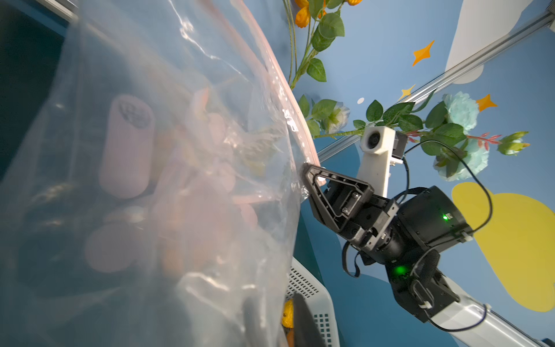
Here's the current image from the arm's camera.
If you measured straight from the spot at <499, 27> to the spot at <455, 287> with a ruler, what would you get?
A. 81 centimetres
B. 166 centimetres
A
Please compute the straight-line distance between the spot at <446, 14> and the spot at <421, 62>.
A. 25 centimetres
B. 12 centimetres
B
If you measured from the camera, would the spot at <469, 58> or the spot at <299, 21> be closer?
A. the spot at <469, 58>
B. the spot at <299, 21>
B
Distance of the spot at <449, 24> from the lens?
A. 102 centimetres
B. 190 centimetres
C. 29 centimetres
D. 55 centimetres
D
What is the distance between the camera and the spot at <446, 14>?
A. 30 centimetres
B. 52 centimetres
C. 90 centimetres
B
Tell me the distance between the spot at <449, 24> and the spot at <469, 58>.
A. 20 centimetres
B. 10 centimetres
A
